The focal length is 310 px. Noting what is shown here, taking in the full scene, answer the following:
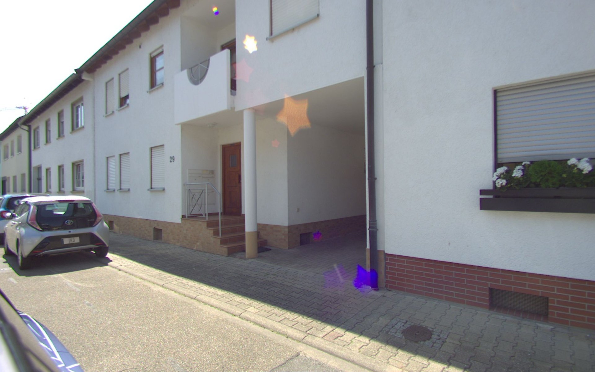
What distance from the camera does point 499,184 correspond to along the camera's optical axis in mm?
3504

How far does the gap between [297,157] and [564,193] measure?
5.27 metres

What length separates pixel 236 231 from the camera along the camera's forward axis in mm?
7742

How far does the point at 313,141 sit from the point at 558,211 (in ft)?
18.3

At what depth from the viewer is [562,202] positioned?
3.09 metres

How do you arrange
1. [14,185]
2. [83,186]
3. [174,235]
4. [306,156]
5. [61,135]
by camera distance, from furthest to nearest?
[14,185], [61,135], [83,186], [174,235], [306,156]

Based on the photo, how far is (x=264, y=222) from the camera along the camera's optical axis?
25.4 ft

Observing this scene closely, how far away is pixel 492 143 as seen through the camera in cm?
355

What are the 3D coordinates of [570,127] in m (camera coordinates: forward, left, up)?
(3.24, -2.91, 0.58)

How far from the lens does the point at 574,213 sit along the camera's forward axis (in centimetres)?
309

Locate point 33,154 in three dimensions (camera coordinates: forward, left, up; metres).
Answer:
(20.98, 17.63, 2.03)

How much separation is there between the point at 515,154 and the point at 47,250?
8.25m

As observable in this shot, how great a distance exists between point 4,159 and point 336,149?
34.6 metres

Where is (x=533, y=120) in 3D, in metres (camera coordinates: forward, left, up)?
(3.41, -2.66, 0.69)

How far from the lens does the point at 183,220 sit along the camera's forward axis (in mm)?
8073

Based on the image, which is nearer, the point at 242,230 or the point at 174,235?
the point at 242,230

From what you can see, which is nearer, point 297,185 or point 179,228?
point 297,185

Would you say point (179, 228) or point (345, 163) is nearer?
point (179, 228)

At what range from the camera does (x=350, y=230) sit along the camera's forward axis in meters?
9.48

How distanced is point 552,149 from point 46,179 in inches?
909

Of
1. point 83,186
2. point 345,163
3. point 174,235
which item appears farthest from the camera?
point 83,186

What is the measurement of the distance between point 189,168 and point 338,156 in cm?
421

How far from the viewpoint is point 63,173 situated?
1570 cm
